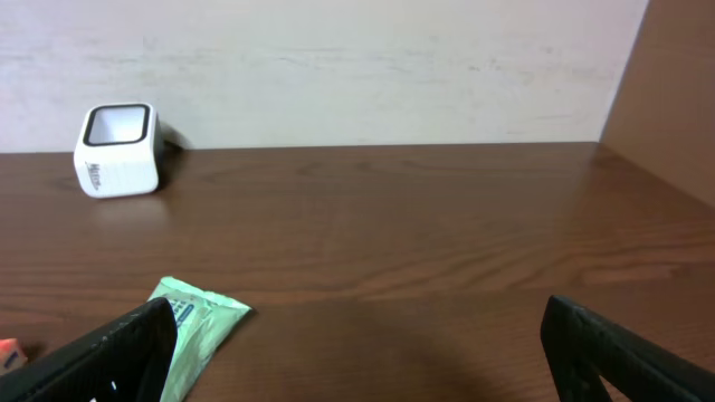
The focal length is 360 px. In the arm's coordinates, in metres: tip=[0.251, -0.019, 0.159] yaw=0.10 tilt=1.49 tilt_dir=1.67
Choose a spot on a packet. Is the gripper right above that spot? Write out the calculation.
Packet: at (207, 312)
Spot straight below the gripper: below the picture
Error right in the picture ~ -0.110 m
Error up in the picture ~ 0.129 m
Picture right, in the arm's axes = (cos(yaw), sin(yaw)) = (cos(0.10), sin(0.10)) = (0.995, 0.100)
Picture up, in the arm's axes = (-sin(yaw), cos(yaw)) = (-0.100, 0.995)
Move = error right * picture right + error up * picture up = -0.110 * (0.995, 0.100) + 0.129 * (-0.100, 0.995) = (-0.122, 0.117) m
Goal = tip + move = (0.251, -0.019) + (-0.122, 0.117) = (0.129, 0.098) m
Distance to move = sqrt((-0.122)**2 + 0.117**2) = 0.169 m
Lined up (within 0.02 m)? 0.169 >= 0.02, so no
